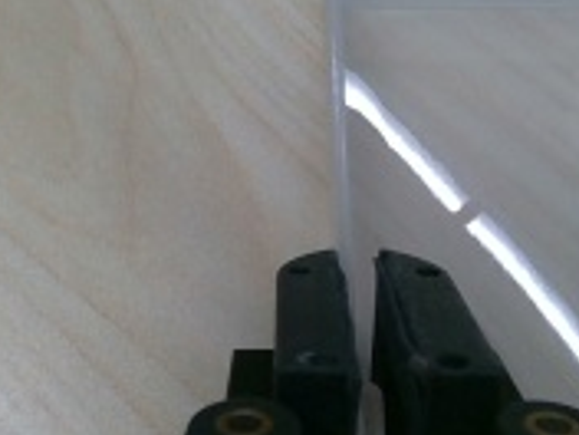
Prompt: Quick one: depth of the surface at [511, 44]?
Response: 5.4 inches

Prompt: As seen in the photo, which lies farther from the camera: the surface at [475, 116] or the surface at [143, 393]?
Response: the surface at [475, 116]

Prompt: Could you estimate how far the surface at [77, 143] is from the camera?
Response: 5.0 inches

